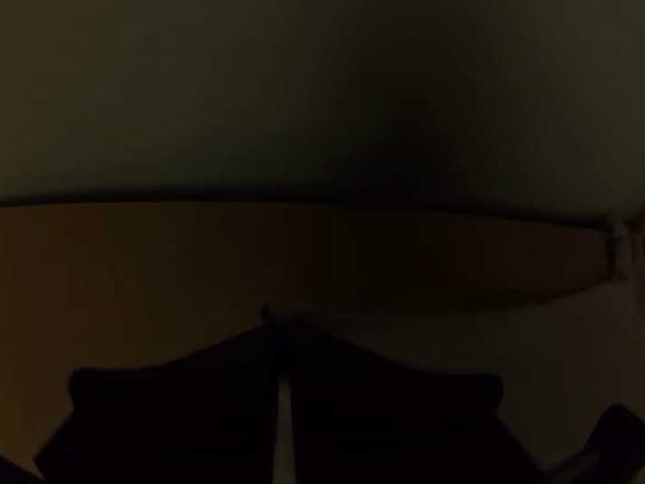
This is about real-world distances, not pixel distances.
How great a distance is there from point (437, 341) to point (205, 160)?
0.171 meters

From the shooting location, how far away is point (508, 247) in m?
0.198

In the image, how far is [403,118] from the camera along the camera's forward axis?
169 mm

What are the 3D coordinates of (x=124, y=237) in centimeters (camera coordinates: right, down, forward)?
(-11.5, -0.3, 15.6)

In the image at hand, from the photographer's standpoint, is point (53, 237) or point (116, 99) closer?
point (116, 99)

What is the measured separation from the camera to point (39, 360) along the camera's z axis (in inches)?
4.25

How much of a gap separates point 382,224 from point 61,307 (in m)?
0.196

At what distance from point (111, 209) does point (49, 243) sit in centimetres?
5.0

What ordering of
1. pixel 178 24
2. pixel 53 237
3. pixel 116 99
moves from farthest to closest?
pixel 53 237 → pixel 116 99 → pixel 178 24

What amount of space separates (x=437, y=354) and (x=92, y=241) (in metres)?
0.209

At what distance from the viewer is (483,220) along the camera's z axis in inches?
8.06

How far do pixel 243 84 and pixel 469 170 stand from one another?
0.179 m

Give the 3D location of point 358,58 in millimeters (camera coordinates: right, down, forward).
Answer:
(20, -87, 128)

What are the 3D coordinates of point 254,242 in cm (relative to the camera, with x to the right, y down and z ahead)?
(-3.8, 0.0, 17.4)

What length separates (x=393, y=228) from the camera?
0.594 feet

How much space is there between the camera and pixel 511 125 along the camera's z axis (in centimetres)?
17.7

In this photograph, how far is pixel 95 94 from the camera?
0.369 feet

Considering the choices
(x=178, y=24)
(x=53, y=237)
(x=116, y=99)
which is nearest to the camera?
(x=178, y=24)

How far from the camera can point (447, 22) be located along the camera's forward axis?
110 mm

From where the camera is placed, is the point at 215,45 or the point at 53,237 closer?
the point at 215,45

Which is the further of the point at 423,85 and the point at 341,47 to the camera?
the point at 423,85

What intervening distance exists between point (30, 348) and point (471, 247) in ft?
0.924

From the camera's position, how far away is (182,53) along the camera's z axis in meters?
0.109
